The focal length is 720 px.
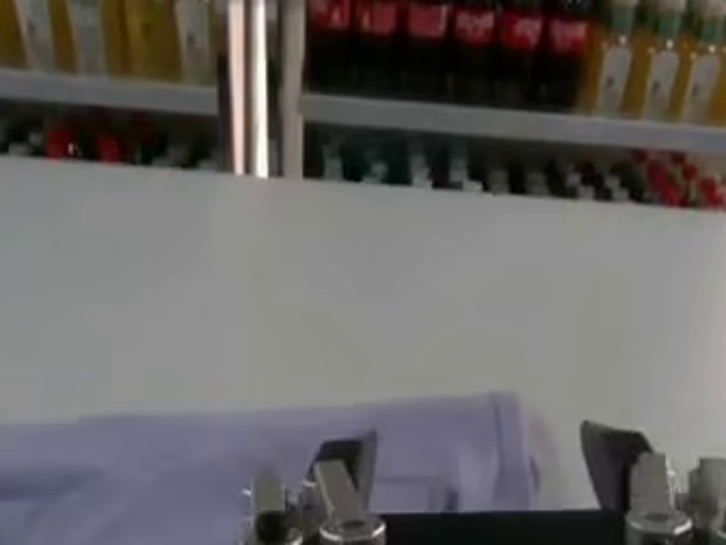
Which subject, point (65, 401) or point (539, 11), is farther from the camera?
point (539, 11)

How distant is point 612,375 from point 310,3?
0.824 m

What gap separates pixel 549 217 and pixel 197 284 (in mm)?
279

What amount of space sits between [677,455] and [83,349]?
29.9 centimetres

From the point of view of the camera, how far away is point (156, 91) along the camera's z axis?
1.084 meters

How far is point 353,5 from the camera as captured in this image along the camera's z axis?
3.463 ft

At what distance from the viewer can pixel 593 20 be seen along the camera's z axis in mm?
1073

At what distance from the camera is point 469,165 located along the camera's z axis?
1.314 meters

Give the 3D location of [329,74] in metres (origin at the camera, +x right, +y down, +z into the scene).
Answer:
(-0.046, -0.296, 1.102)

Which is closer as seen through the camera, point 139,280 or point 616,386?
point 616,386

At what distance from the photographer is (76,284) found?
17.25 inches

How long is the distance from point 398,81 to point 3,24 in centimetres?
55.6

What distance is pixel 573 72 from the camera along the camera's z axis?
108.0 cm

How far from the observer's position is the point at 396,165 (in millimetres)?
1278

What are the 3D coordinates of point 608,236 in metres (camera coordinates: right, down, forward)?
(0.190, -0.028, 0.536)

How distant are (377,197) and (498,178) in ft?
2.379

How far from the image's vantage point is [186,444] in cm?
31.4

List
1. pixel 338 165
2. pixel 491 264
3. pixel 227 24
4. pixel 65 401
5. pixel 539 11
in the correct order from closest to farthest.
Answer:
pixel 65 401 < pixel 491 264 < pixel 227 24 < pixel 539 11 < pixel 338 165

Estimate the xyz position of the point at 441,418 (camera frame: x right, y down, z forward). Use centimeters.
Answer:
(3.8, 7.0, 33.9)

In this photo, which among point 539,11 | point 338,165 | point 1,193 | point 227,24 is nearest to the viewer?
point 1,193

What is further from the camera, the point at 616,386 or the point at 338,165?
the point at 338,165

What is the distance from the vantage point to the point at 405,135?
1.358m

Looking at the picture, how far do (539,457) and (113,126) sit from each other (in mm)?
1112
